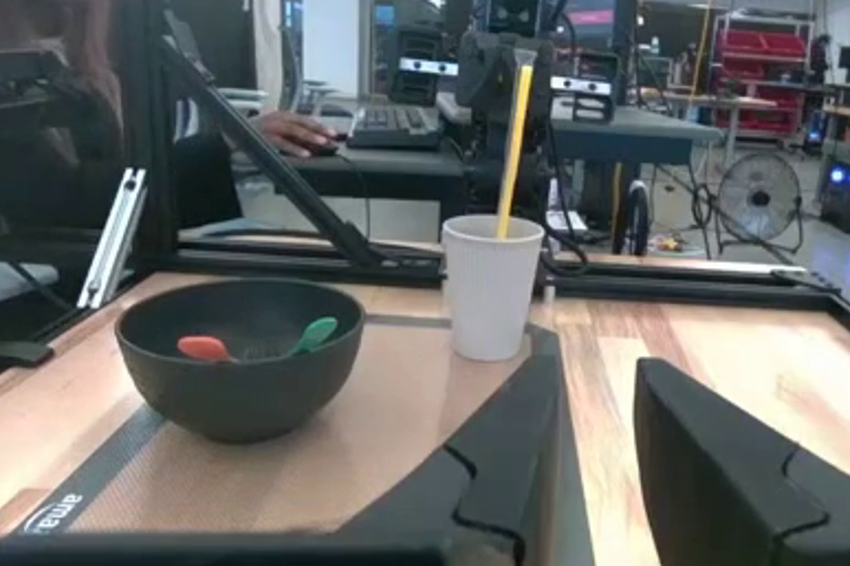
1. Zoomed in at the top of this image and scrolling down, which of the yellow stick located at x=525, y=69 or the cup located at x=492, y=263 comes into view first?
the yellow stick
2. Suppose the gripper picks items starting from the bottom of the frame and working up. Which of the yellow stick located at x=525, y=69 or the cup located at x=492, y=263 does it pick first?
the cup
